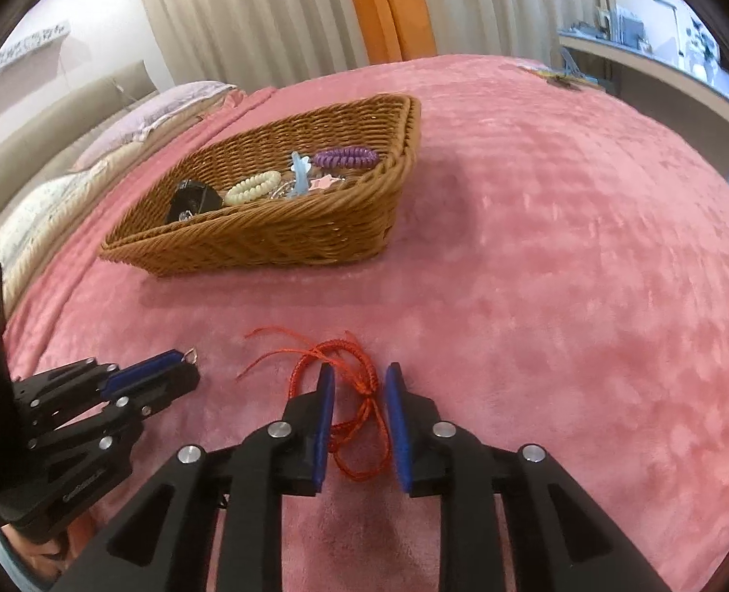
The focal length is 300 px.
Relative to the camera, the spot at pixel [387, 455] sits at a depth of 4.0 in.
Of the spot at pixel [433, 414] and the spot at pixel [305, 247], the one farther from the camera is the spot at pixel [305, 247].
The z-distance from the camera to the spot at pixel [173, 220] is 8.9 in.
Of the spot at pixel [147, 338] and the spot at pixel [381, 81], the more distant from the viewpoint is the spot at pixel [381, 81].
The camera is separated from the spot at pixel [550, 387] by 4.0 in.
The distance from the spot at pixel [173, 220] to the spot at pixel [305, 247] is 6.4 in.
